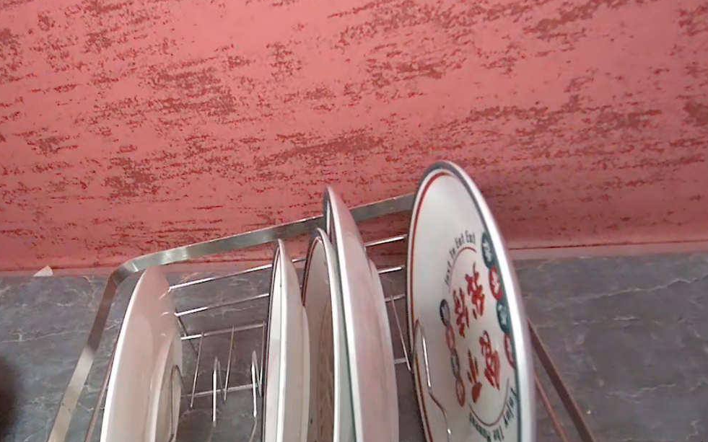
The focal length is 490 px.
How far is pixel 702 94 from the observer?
407mm

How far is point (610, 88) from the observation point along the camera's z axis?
407mm

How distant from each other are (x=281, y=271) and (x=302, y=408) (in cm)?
6.9

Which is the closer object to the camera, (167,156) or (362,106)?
(362,106)

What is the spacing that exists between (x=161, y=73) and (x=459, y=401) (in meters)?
0.351

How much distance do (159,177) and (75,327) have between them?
0.635 feet

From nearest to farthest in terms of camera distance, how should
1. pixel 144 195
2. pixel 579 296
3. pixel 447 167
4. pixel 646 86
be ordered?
pixel 447 167
pixel 646 86
pixel 579 296
pixel 144 195

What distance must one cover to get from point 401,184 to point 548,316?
164mm

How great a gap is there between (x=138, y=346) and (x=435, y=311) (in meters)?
0.211

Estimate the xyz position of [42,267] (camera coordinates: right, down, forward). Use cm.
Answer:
(-45.0, 6.3, 63.9)

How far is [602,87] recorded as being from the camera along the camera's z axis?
0.408 metres

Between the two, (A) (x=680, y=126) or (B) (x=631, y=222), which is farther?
(B) (x=631, y=222)

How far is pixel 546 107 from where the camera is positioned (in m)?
0.421

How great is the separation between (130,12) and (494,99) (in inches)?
12.24

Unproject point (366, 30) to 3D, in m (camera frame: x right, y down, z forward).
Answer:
(0.007, -0.139, 0.387)

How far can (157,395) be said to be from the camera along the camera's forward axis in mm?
271

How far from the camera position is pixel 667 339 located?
1.343ft

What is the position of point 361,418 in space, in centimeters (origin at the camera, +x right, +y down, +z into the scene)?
(0.2, 7.5, 20.0)

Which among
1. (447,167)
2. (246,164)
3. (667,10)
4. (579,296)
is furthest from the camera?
(246,164)

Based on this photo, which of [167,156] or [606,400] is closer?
[606,400]

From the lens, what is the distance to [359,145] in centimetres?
45.6

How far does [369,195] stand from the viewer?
49.2 centimetres

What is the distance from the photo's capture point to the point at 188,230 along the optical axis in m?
0.553
